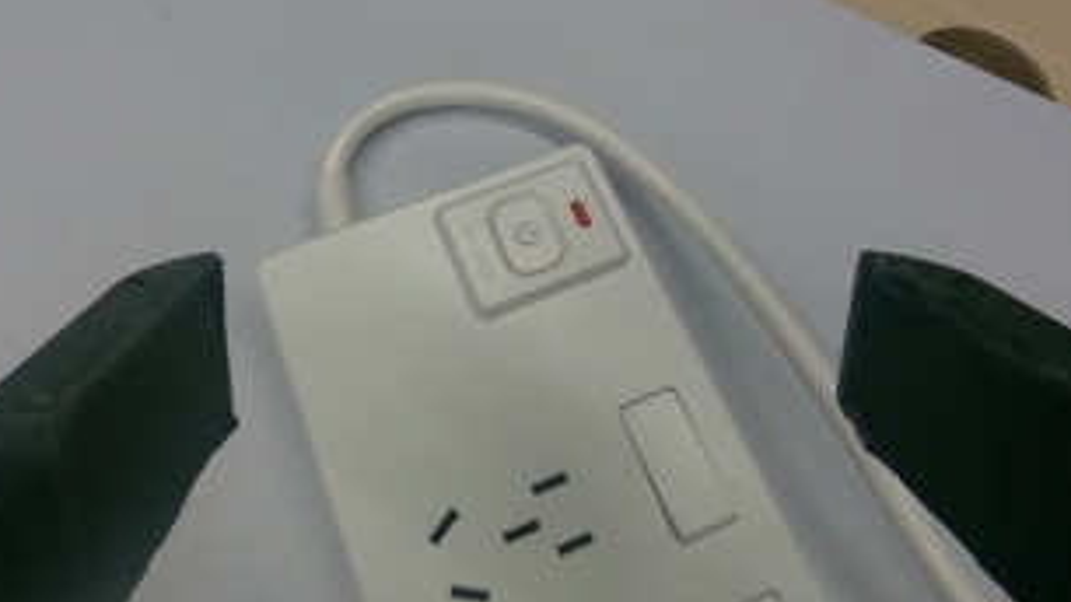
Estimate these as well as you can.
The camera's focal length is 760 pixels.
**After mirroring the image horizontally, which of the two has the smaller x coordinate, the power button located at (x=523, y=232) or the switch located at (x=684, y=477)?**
The switch

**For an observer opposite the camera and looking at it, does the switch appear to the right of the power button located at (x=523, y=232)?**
No

